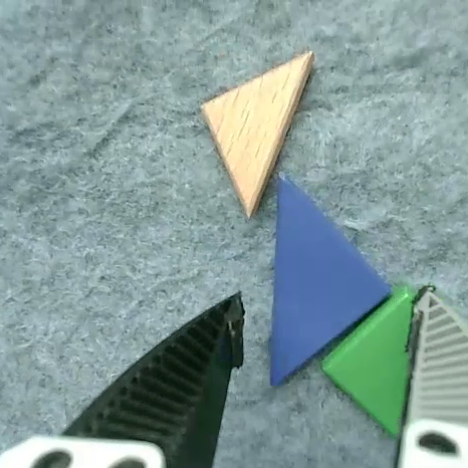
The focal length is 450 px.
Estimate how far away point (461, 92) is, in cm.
12.6
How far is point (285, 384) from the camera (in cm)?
14.8
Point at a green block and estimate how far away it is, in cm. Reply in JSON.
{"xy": [366, 366], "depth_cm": 13.5}
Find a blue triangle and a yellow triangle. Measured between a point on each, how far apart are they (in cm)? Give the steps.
Blue triangle: pixel (325, 286), depth: about 13.2 cm
Yellow triangle: pixel (248, 118), depth: about 12.5 cm
Gap across the image: about 5.2 cm
Depth gap = 13.2 - 12.5 = 0.7 cm
Total distance = sqrt(gap across the image^2 + depth gap^2) = sqrt(5.2^2 + 0.7^2) = 5.2 cm
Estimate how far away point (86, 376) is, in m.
0.155
